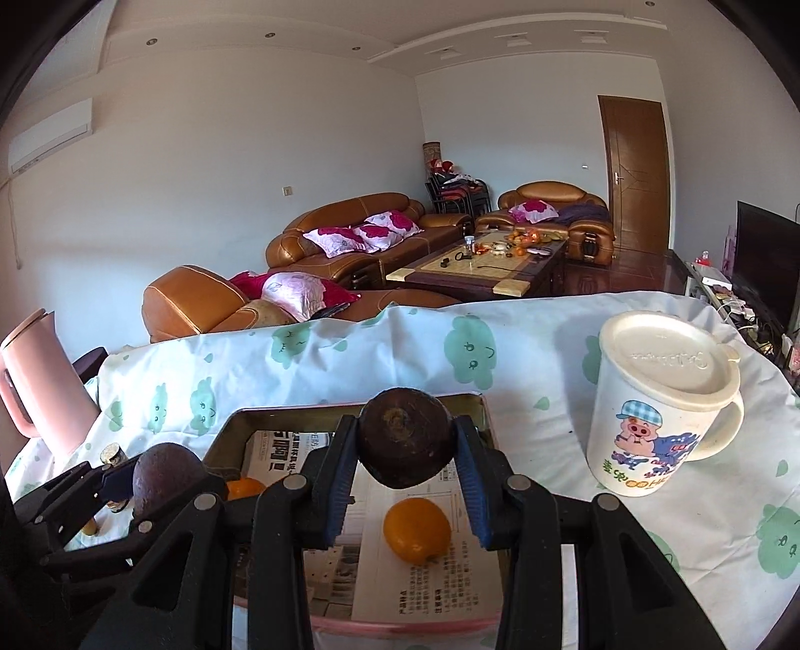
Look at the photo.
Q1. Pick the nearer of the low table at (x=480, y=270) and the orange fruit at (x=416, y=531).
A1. orange fruit

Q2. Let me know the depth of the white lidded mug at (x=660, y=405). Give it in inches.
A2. 4.2

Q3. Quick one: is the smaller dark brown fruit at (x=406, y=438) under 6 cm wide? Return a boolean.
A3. true

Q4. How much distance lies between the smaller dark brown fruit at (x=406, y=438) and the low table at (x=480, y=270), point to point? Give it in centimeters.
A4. 155.1

